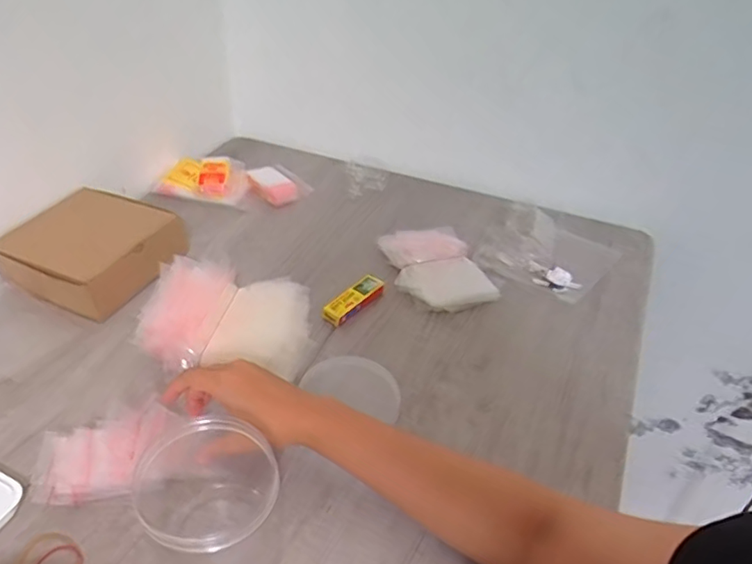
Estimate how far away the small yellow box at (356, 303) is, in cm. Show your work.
Endpoints: (325, 320), (380, 279)
Physical size ≈ 7.8 cm
Size in the image = √((380 − 325)² + (320 − 279)²) = 69 px
Focal length ≈ 540 px
Depth = focal length × physical size ÷ size in the image = 540 × 7.8 ÷ 69 = 61.0 cm
